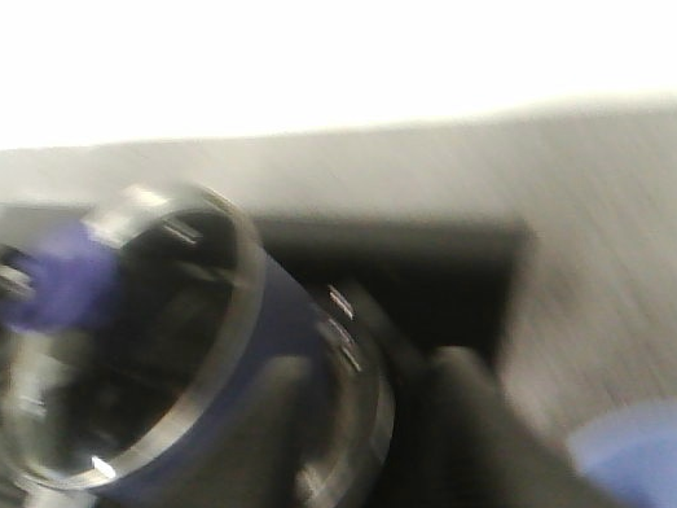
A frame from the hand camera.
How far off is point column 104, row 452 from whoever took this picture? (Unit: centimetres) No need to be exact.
31cm
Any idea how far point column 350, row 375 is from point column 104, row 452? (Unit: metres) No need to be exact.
0.17m
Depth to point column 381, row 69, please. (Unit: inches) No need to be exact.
20in
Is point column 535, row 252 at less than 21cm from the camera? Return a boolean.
false
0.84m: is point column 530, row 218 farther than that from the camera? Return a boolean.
false
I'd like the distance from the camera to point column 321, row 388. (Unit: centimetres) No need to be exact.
36cm
